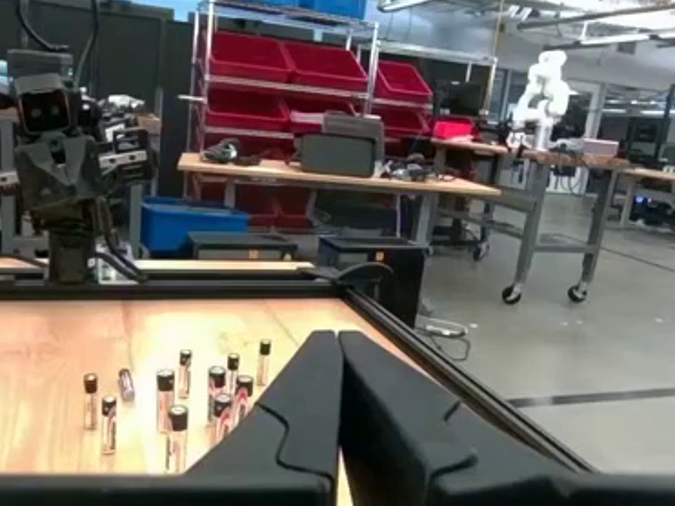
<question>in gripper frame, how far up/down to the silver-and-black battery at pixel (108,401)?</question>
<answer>down: 7.1 inches</answer>
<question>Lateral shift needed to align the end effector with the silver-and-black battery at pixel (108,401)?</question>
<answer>left: 5.1 inches</answer>
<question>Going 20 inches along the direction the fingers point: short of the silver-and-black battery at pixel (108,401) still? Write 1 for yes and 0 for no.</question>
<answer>0</answer>
